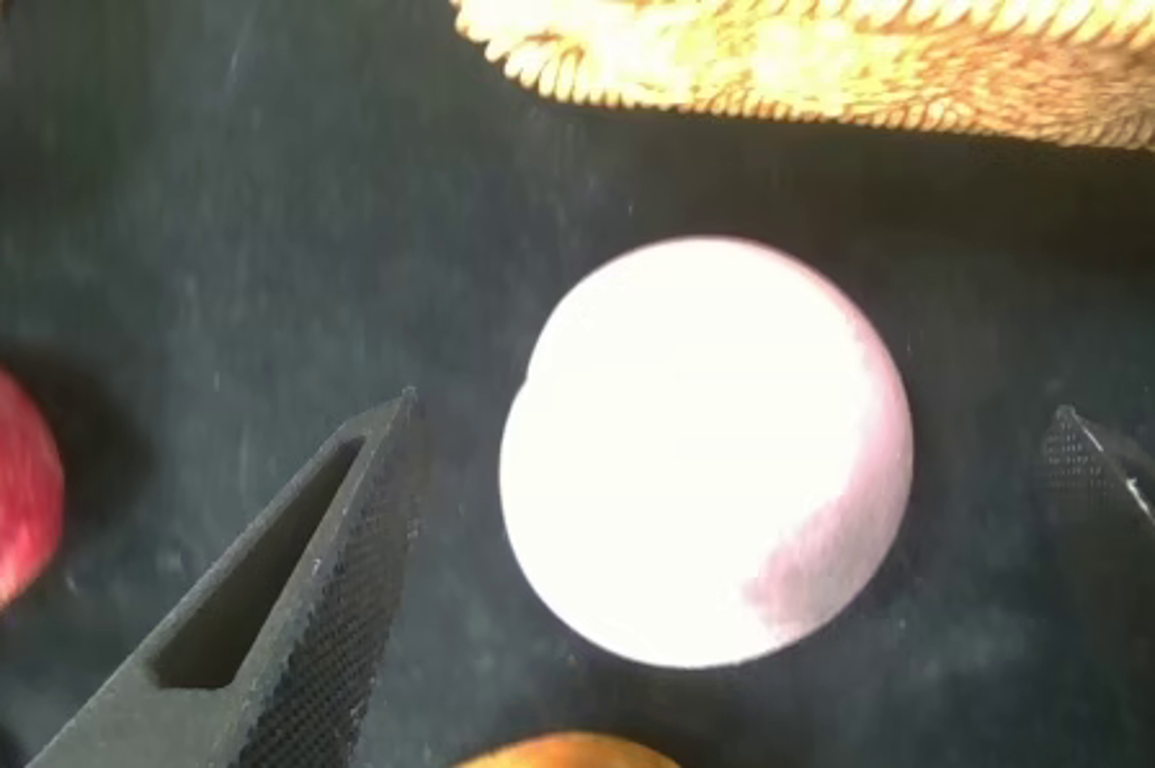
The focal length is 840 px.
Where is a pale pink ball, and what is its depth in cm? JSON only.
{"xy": [707, 462], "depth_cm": 11.9}
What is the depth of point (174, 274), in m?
0.155
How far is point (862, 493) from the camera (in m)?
0.123
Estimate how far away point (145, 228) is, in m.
0.154
